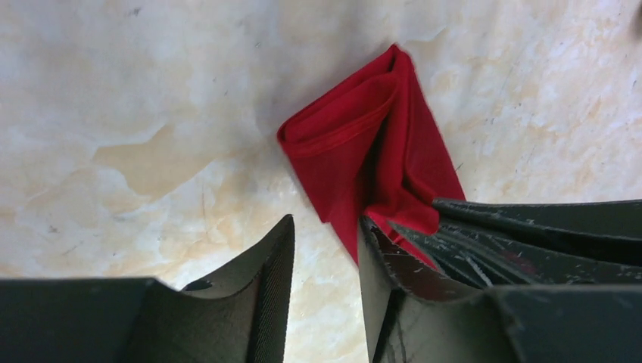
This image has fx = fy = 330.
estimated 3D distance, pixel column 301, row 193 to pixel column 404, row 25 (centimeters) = 10
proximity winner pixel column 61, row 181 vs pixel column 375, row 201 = pixel column 61, row 181
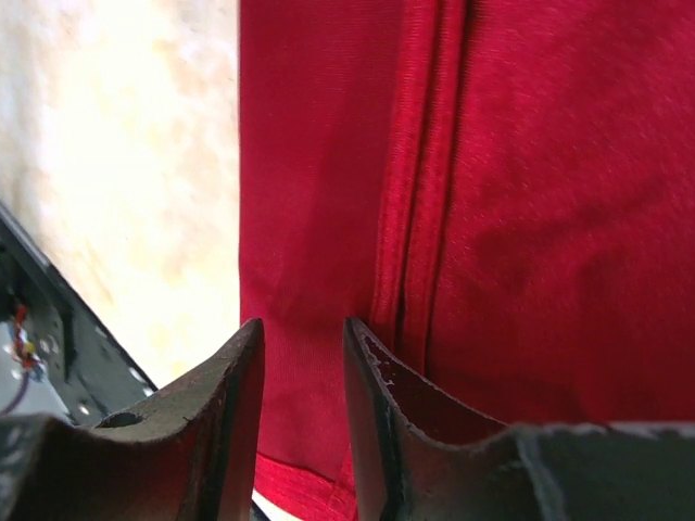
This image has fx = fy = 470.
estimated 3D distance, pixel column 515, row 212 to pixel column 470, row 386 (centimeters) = 5
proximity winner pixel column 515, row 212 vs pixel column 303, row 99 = pixel column 515, row 212
